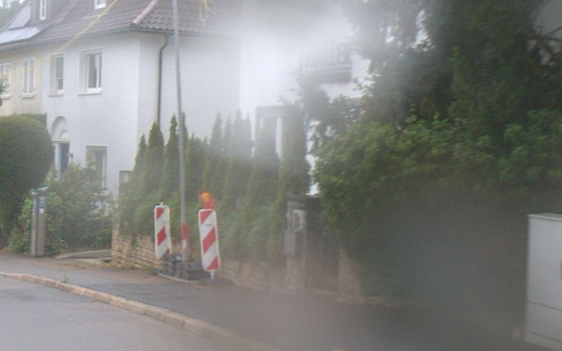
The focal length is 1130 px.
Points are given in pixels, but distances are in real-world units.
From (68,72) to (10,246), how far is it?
6411mm

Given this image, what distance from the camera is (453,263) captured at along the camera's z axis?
14563mm

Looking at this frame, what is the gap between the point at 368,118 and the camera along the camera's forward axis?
18.5 metres

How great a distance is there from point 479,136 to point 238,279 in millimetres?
6405

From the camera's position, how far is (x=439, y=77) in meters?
15.3

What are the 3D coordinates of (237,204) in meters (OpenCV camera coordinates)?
(-0.77, 0.48, 19.87)

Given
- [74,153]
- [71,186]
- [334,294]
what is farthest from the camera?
[74,153]

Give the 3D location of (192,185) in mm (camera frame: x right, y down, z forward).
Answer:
(-1712, 180, 21876)

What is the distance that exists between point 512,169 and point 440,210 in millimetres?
995

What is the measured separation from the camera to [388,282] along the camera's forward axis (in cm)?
1509

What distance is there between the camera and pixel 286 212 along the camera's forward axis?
17.7 meters

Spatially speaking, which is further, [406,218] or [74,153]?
[74,153]

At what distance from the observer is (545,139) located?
1443 centimetres

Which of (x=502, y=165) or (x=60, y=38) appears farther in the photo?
(x=60, y=38)

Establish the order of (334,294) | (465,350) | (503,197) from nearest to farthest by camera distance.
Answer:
(465,350)
(503,197)
(334,294)

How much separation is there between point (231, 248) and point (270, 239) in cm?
117

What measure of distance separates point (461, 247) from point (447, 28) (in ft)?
9.26

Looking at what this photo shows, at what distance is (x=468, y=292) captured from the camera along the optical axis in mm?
14590

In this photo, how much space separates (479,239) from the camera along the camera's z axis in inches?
569

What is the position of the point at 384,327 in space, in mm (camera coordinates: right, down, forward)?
(1276, 1798, 14100)

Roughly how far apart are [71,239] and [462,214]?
1858 centimetres

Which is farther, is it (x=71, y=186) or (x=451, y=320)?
(x=71, y=186)

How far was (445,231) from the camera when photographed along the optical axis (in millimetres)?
14519
